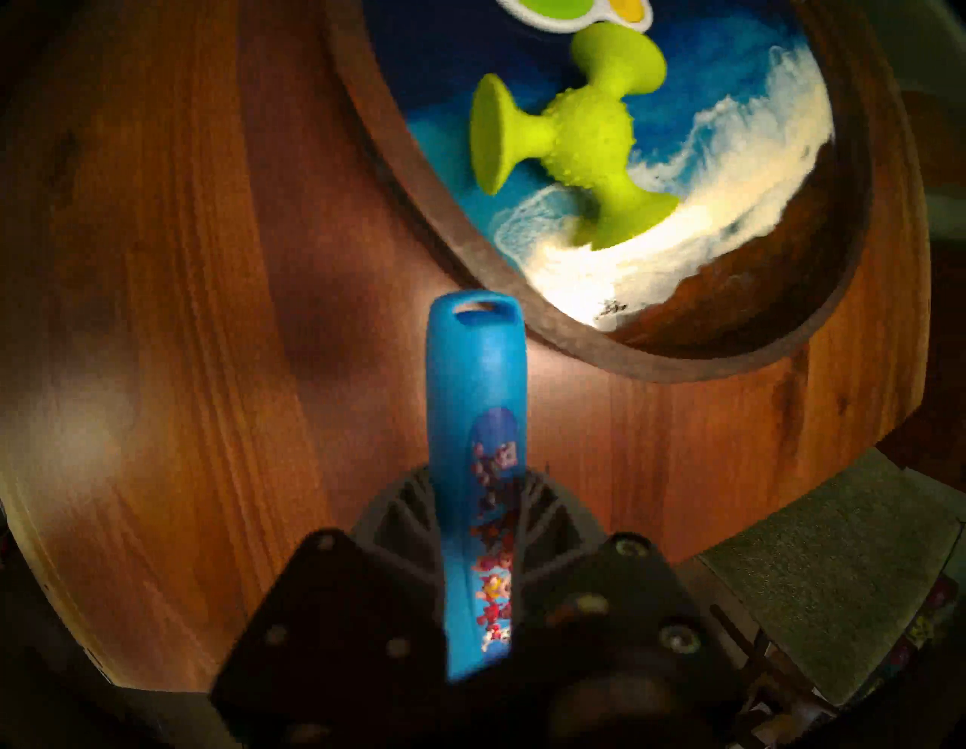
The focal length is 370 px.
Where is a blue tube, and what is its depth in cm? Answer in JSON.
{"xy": [475, 393], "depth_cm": 9.9}
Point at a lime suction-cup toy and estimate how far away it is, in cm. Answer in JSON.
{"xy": [575, 136], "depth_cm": 15.4}
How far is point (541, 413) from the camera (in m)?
0.24
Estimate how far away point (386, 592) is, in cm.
6.4
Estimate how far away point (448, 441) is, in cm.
10.3
